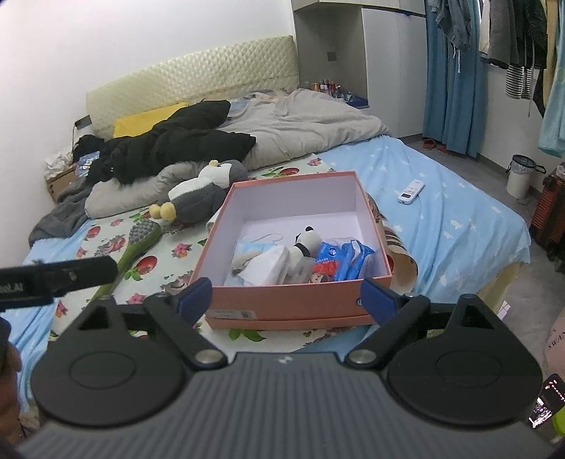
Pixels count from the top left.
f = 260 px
far object pixel (140, 99) vs pixel (375, 189)	Pixel (140, 99).
pixel (276, 207) → pixel (495, 178) length	2.03 metres.
further back: pixel (495, 178) or pixel (276, 207)	Pixel (495, 178).
direct distance pixel (375, 189)–pixel (479, 80)	1.81 metres.
